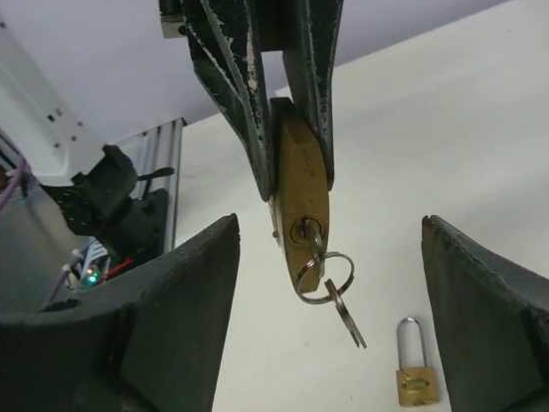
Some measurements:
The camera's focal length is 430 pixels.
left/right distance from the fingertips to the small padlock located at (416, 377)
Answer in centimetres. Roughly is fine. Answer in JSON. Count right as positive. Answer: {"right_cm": 7}
